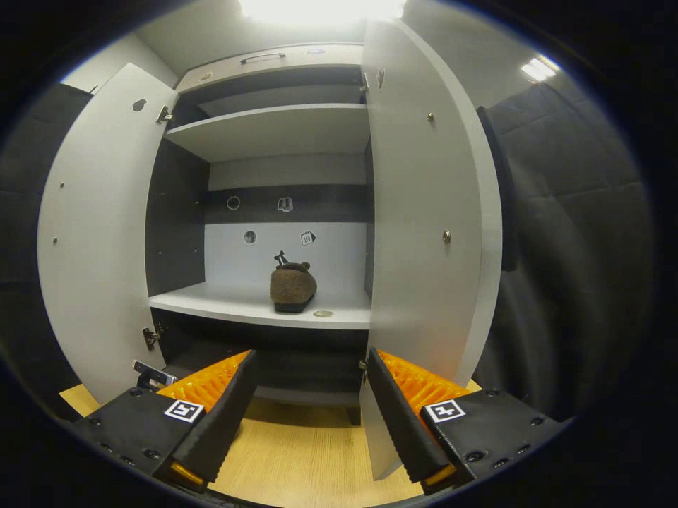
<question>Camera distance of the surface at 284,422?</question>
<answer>37.0 centimetres</answer>
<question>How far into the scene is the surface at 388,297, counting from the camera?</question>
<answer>25.5 centimetres</answer>
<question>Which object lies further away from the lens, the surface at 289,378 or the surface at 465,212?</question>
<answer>the surface at 289,378</answer>
